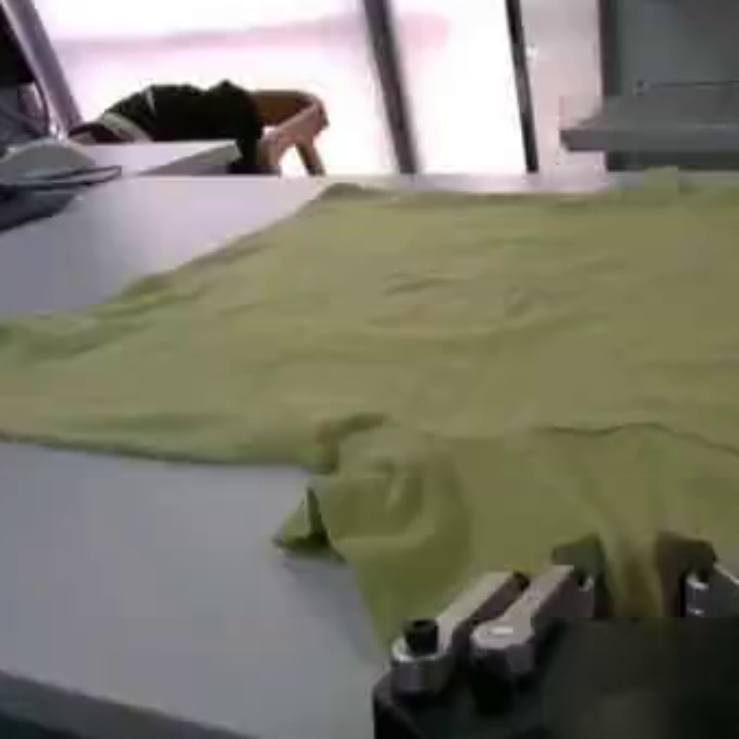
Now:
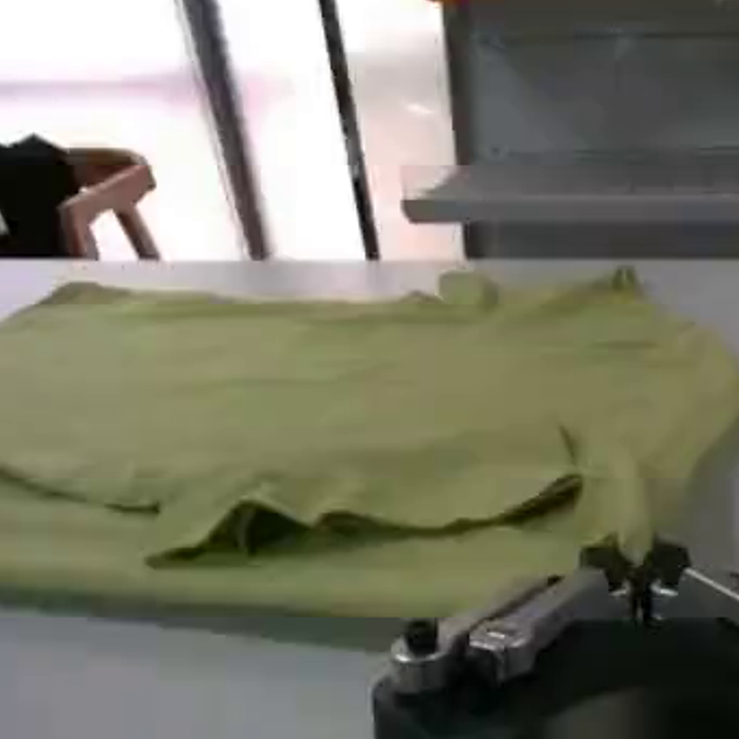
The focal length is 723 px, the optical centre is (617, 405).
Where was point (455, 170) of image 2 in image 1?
[602, 102]
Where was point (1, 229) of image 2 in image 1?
[237, 156]
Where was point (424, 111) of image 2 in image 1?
[572, 48]
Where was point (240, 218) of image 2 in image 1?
[396, 152]
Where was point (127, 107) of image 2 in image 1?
[301, 51]
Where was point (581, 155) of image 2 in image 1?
[727, 87]
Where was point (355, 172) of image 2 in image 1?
[523, 104]
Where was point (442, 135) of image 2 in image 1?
[591, 69]
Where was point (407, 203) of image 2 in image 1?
[564, 132]
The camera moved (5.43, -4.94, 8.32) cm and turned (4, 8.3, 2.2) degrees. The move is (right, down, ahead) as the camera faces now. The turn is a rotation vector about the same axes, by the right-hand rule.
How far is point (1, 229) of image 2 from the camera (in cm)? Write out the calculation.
In image 1: (237, 156)
Lens distortion: too large to triangulate
Depth by eye ≈ 87.1 cm
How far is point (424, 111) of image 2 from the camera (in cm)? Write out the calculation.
In image 1: (572, 48)
Lens distortion: small
Without the rotation = (572, 48) rotated by (-4, -8.3, -2.2) degrees = (456, 106)
Disparity in x = 456 - 424 = 32 px
Pixels from centre = 456 - 617 = -161 px
Depth = (focal length × move right - pixels from centre × move ahead) / disparity = (723 × 5.43 - (-161) × 8.32) / 32 = (3925.89 - (-1339.52)) / 32 = 5265.41 / 32 = 164.5 cm
